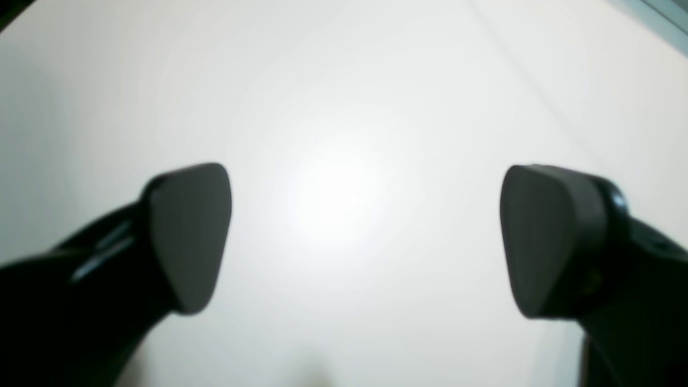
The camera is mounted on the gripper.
From the camera's point of view, is the surface at (350, 128) or the surface at (175, 375) farther away?
The surface at (350, 128)
Please determine how far apart the surface at (175, 375) and the surface at (154, 135) are. Measure in mm.
144 mm
So how far away from us is the surface at (605, 126) in this picture (mm)?
360 mm
Does the surface at (154, 135) sit beyond the 100 mm mark from the camera? Yes or no?
Yes
Can you tell if the surface at (461, 284) is closer to the camera than the surface at (590, 155)? Yes or no?
Yes
Looking at this photo, what's the depth of the surface at (117, 74) (mm)?
252 mm
